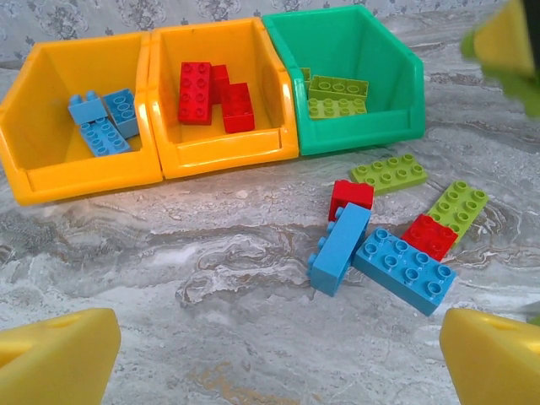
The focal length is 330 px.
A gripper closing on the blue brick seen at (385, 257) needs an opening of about 3.6 centimeters.
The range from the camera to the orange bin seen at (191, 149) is 28.3 centimeters.
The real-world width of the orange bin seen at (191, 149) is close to 12.0 centimeters.
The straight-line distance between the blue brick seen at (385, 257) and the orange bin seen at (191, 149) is 17.8 centimeters.
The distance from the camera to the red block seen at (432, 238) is 25.0 centimeters.
